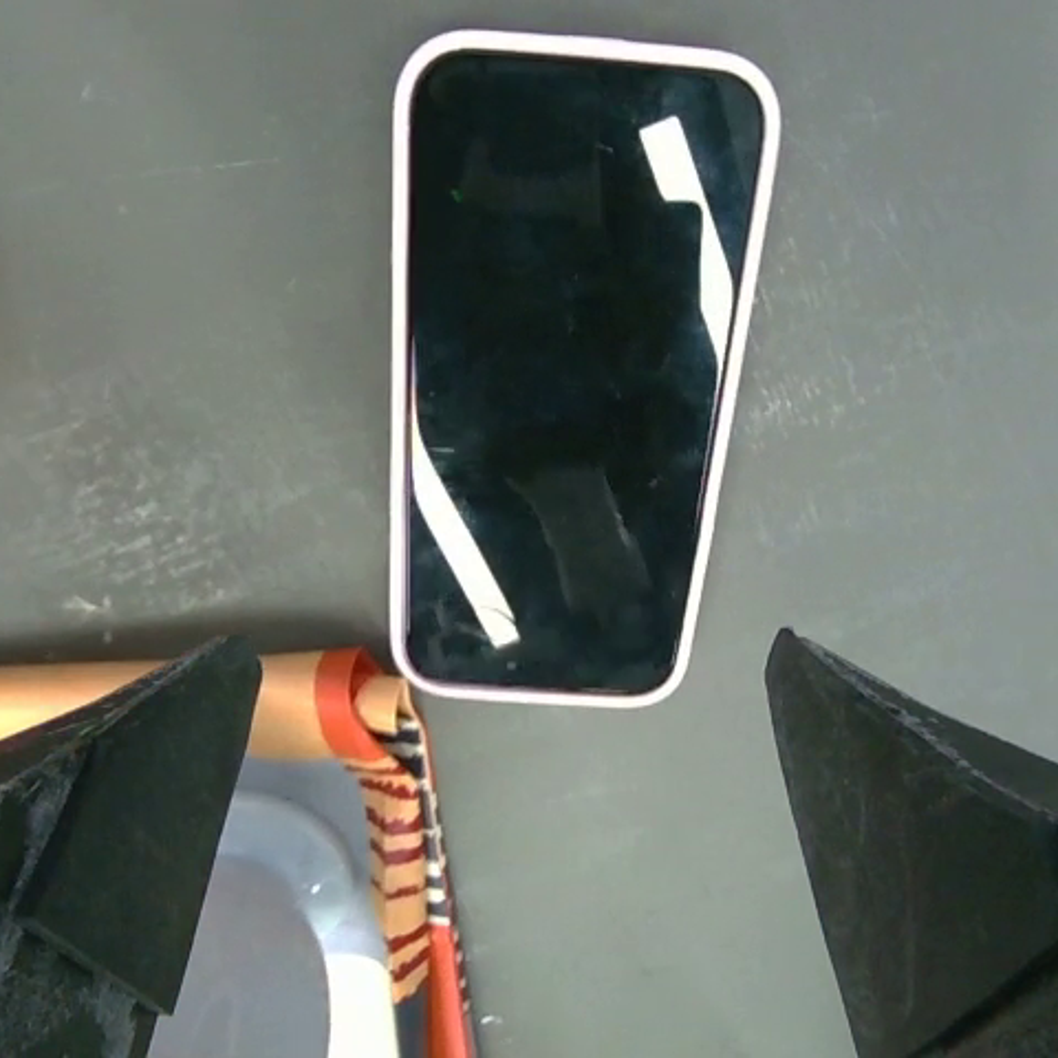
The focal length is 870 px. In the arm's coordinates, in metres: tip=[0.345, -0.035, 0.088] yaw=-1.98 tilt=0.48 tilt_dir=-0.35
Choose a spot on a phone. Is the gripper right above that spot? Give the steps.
Phone: at (580, 203)
Spot straight below the gripper: (521, 524)
Offset right in the image ~ 0.012 m
Offset up in the image ~ 0.071 m
Image right, in the arm's axes = (cos(yaw), sin(yaw)) = (cos(-1.98), sin(-1.98)) = (-0.398, -0.917)
Image up, in the arm's axes = (-sin(yaw), cos(yaw)) = (0.917, -0.398)
Move = offset right * image right + offset up * image up = 0.012 * (-0.398, -0.917) + 0.071 * (0.917, -0.398) = (0.060, -0.039) m
Target = tip + move = (0.345, -0.035) + (0.060, -0.039) = (0.405, -0.074) m
Length of the move = sqrt(0.060**2 + (-0.039)**2) = 0.072 m
Lined up (within 0.02 m)? 0.072 >= 0.02, so no
